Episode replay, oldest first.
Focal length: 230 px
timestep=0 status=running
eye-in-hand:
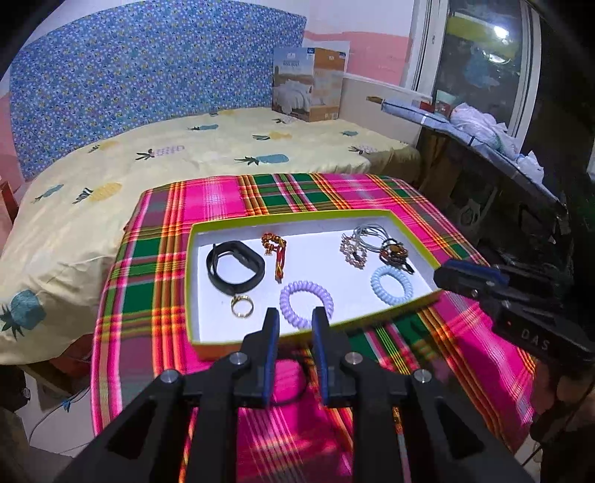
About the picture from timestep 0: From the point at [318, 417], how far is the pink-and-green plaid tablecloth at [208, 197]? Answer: Just about 0.337m.
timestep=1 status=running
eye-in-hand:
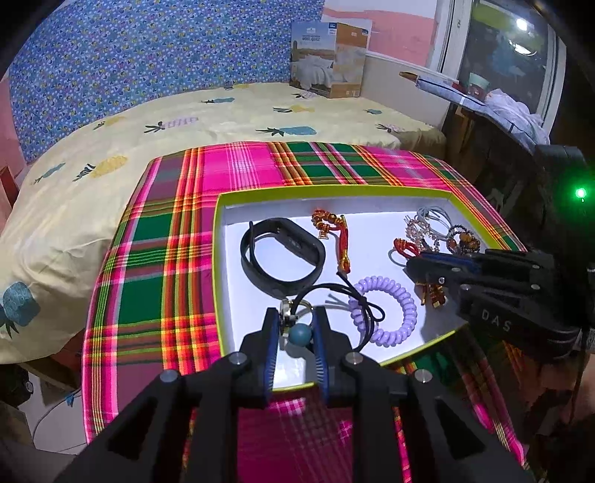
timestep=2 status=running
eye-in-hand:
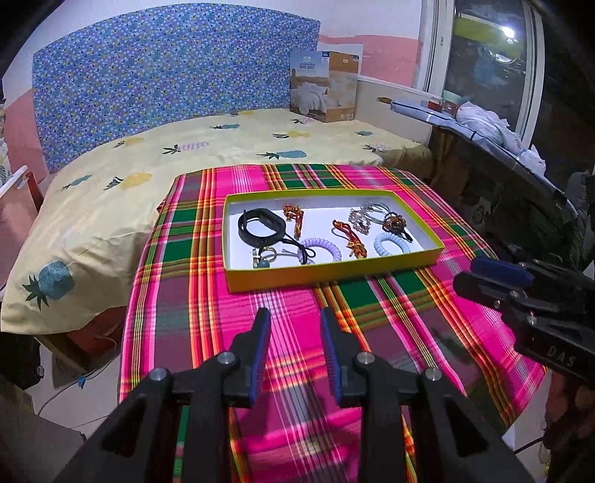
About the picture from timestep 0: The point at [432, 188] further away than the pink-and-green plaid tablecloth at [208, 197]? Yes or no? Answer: Yes
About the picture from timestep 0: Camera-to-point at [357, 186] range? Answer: I'd estimate 0.436m.
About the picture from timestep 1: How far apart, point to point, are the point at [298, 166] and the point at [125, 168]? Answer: Around 0.417m, point to point.
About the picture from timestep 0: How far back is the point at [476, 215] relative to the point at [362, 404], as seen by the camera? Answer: Something like 0.974m.
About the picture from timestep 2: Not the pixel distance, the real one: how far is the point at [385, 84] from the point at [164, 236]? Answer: Around 1.573m.
